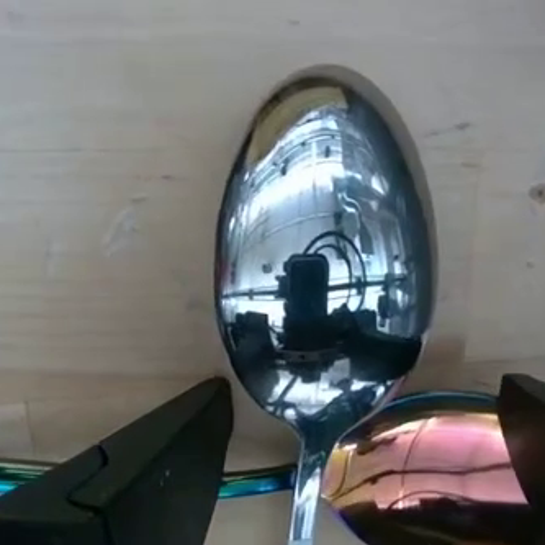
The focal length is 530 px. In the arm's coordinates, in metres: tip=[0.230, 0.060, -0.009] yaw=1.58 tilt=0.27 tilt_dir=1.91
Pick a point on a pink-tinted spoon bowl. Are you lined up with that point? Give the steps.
Pink-tinted spoon bowl: at (427, 483)
Going straight down, the gripper lands at: (359, 392)
Offset right in the image ≈ 0.012 m
Offset up in the image ≈ -0.018 m
Image right, in the arm's axes = (cos(yaw), sin(yaw)) = (cos(1.58), sin(1.58)) = (-0.009, 1.000)
Image up, in the arm's axes = (-sin(yaw), cos(yaw)) = (-1.000, -0.009)
Move = offset right × image right + offset up × image up = 0.012 × (-0.009, 1.000) + (-0.018) × (-1.000, -0.009) = (0.018, 0.012) m
New position = tip + move = (0.230, 0.060) + (0.018, 0.012) = (0.248, 0.072) m
Length of the move = √(0.018² + 0.012²) = 0.022 m
Lined up (within 0.02 m)? 0.022 ≥ 0.02, so no
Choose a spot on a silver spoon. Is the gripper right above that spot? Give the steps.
Silver spoon: at (323, 328)
Going straight down, the gripper lands at: (359, 392)
Offset right in the image ≈ -0.011 m
Offset up in the image ≈ 0.018 m
Image right, in the arm's axes = (cos(yaw), sin(yaw)) = (cos(1.58), sin(1.58)) = (-0.009, 1.000)
Image up, in the arm's axes = (-sin(yaw), cos(yaw)) = (-1.000, -0.009)
Move = offset right × image right + offset up × image up = -0.011 × (-0.009, 1.000) + 0.018 × (-1.000, -0.009) = (-0.018, -0.011) m
New position = tip + move = (0.230, 0.060) + (-0.018, -0.011) = (0.212, 0.049) m
Length of the move = √((-0.018)² + (-0.011)²) = 0.021 m
Lined up (within 0.02 m)? 0.021 ≥ 0.02, so no
